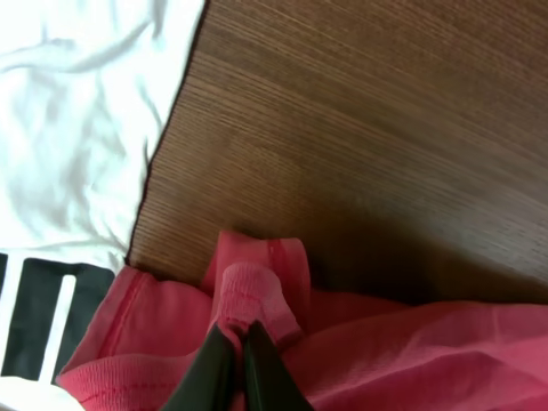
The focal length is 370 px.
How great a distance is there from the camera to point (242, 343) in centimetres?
8.2

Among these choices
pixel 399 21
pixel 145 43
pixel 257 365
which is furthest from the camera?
pixel 399 21

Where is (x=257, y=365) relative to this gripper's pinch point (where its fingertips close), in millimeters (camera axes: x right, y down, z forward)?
(6, -4, -27)

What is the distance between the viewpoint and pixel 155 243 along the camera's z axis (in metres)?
0.212

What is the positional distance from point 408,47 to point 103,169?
0.180 metres

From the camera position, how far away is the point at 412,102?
22.0cm

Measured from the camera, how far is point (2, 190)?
17.3 centimetres

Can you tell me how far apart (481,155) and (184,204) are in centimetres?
18.2

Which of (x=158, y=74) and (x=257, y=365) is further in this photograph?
(x=158, y=74)

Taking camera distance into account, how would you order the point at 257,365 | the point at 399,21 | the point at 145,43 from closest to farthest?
the point at 257,365 → the point at 145,43 → the point at 399,21

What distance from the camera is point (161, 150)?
0.659ft

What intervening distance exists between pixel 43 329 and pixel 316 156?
0.615 ft

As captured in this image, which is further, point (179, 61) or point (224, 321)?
point (179, 61)

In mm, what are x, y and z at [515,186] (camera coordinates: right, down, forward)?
(152, -12, 246)

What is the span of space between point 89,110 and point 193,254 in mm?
98

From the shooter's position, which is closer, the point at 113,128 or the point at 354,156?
the point at 113,128

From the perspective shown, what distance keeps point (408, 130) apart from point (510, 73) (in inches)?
2.68

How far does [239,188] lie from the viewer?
0.702 ft

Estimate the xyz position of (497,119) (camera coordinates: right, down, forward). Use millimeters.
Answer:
(133, -52, 233)

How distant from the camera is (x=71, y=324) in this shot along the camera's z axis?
8.12 inches

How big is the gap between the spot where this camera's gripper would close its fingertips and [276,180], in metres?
0.132

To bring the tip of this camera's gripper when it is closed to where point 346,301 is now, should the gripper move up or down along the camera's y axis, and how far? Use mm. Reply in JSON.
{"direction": "down", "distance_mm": 25}

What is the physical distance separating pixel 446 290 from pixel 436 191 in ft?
0.229

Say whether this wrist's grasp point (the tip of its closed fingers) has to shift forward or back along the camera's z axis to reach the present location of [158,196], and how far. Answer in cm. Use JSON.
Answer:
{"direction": "forward", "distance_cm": 11.2}

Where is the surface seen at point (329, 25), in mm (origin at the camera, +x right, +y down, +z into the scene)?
(29, -97, 202)

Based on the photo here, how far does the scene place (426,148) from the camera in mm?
229

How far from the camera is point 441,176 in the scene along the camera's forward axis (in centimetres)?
23.5
